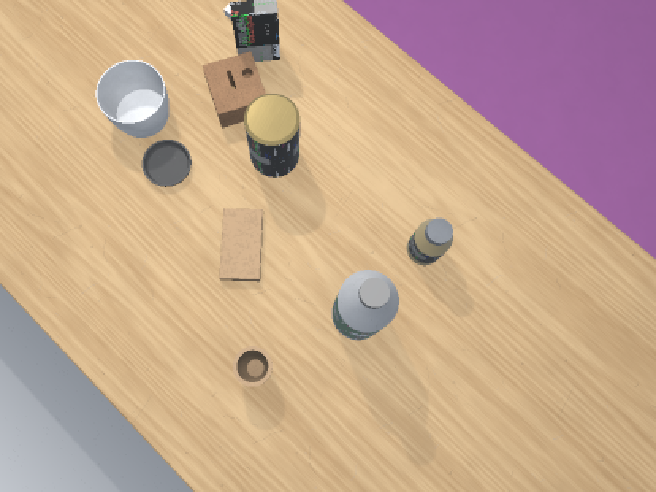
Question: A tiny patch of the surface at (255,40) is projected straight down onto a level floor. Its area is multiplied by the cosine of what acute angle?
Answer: Roughly 90°

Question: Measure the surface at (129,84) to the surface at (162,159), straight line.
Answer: Roughly 113 millimetres

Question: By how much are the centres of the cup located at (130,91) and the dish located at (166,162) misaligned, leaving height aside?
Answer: Roughly 84 millimetres

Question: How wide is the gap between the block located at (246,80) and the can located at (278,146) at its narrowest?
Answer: Roughly 27 millimetres

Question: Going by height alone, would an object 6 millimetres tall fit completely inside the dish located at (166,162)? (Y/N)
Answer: Y

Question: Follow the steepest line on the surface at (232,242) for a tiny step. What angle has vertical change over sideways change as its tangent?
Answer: Roughly 0°

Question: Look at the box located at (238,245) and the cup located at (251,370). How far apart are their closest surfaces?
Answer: Roughly 88 millimetres

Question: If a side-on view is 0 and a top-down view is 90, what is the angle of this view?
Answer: Roughly 77°

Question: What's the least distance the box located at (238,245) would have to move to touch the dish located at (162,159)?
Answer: Roughly 68 millimetres

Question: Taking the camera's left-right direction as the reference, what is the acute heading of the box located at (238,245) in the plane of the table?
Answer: Roughly 89°

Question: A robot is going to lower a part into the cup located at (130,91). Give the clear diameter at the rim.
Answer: Roughly 85 millimetres

